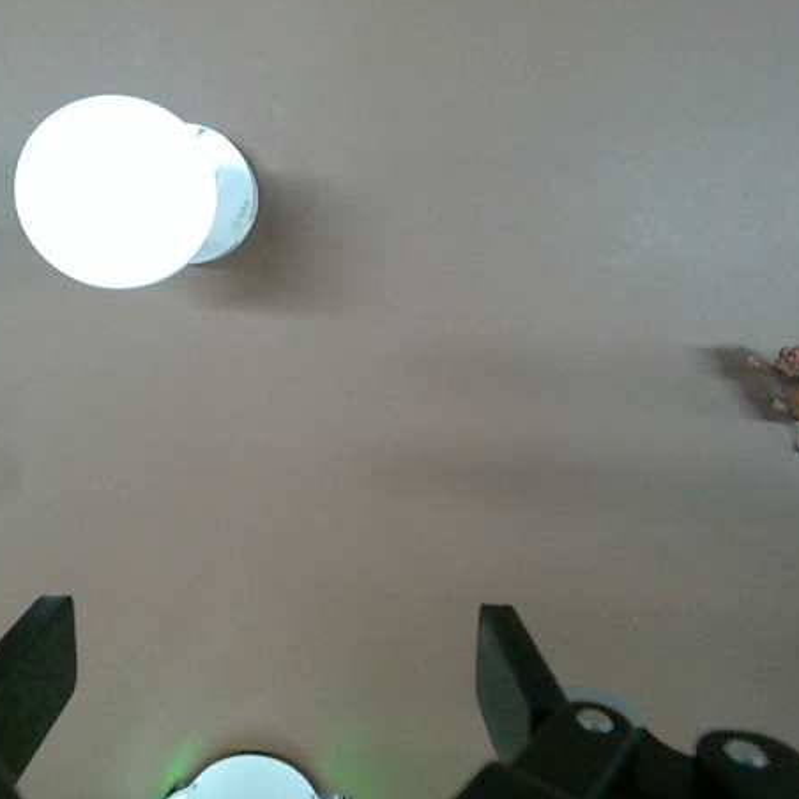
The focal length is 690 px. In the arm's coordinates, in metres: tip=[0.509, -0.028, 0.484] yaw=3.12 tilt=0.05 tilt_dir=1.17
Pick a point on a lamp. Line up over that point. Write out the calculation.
Lamp: at (131, 191)
Where the gripper would land: (319, 380)
Error right in the image ≈ -0.103 m
Error up in the image ≈ 0.144 m
Image right, in the arm's axes = (cos(yaw), sin(yaw)) = (cos(3.12), sin(3.12)) = (-1.000, 0.022)
Image up, in the arm's axes = (-sin(yaw), cos(yaw)) = (-0.022, -1.000)
Move = error right * image right + error up * image up = -0.103 * (-1.000, 0.022) + 0.144 * (-0.022, -1.000) = (0.100, -0.146) m
Goal = tip + move = (0.509, -0.028) + (0.100, -0.146) = (0.609, -0.174) m
Distance to move = sqrt(0.100^2 + (-0.146)^2) = 0.177 m
Lined up to begin with (within 0.02 m)? 0.177 >= 0.02, so no
